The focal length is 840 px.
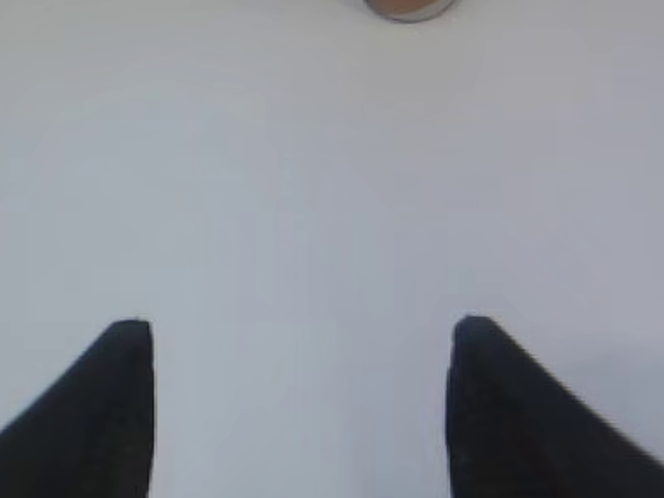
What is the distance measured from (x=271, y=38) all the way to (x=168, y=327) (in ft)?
0.573

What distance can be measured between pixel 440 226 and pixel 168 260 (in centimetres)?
12.4

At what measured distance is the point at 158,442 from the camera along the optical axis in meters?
0.335

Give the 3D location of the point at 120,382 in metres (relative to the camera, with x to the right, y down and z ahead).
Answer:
(-0.025, 0.015, 0.099)

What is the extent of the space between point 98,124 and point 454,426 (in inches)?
13.30

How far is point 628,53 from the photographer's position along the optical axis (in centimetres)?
44.0

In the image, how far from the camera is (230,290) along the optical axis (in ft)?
1.209

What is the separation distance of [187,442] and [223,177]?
126 mm

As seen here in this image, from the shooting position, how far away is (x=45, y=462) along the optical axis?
0.082 m

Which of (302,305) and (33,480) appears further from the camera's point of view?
(302,305)

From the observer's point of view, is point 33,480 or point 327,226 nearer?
point 33,480

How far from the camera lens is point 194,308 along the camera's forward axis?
1.195ft

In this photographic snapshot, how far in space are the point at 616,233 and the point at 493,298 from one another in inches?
2.61

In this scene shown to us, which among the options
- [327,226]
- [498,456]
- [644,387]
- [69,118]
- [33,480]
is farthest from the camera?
[69,118]

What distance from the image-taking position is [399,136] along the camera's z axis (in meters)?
0.413

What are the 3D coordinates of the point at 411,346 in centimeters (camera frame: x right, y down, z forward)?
(3.3, 4.0, 35.6)

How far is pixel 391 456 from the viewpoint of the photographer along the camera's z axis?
0.334 meters

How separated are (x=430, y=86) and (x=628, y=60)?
104mm

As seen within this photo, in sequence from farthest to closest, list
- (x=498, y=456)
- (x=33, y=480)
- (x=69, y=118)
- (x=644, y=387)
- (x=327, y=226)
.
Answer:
(x=69, y=118)
(x=327, y=226)
(x=644, y=387)
(x=498, y=456)
(x=33, y=480)

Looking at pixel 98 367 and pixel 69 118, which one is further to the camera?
pixel 69 118

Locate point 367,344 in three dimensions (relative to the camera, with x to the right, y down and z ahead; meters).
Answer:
(0.014, 0.039, 0.356)

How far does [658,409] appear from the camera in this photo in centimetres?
34.4

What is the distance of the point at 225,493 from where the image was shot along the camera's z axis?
326mm
